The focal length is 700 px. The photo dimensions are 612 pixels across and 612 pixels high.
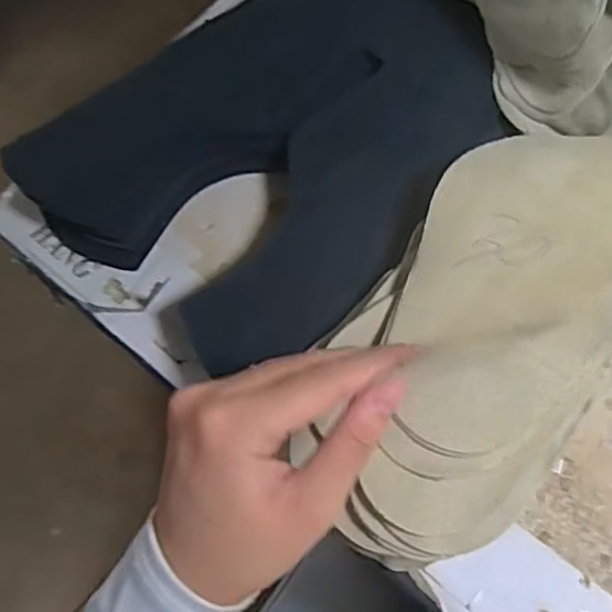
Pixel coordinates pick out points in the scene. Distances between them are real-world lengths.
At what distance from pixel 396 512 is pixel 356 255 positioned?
0.439 feet

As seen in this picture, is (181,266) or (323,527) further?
(181,266)

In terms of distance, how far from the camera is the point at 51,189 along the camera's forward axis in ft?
1.445

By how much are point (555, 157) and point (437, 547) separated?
20.0 cm

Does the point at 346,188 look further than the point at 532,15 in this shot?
Yes

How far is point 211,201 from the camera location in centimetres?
44.4

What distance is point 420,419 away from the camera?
306mm

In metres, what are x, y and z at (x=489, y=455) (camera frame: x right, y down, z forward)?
(0.080, 0.066, 0.296)

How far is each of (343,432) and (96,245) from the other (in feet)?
0.799

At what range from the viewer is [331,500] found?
10.06 inches

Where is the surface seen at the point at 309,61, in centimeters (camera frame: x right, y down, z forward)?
(0.5, -14.6, 43.0)

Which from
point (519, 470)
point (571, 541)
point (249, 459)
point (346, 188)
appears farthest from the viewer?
point (346, 188)

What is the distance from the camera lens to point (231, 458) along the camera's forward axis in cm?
24.6

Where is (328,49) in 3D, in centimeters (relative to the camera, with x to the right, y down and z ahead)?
(1.6, -15.5, 43.2)

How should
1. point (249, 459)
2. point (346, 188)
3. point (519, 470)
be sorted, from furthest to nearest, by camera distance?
point (346, 188), point (519, 470), point (249, 459)

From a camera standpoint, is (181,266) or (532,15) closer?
(532,15)

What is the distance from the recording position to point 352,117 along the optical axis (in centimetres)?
41.4

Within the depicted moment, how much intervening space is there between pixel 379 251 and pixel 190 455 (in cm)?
15.8

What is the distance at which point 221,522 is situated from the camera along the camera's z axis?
25.3cm

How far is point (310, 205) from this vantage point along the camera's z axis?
0.391m

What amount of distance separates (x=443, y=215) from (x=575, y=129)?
0.098m

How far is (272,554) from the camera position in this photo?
25.6 cm

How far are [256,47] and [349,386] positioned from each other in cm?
26.1
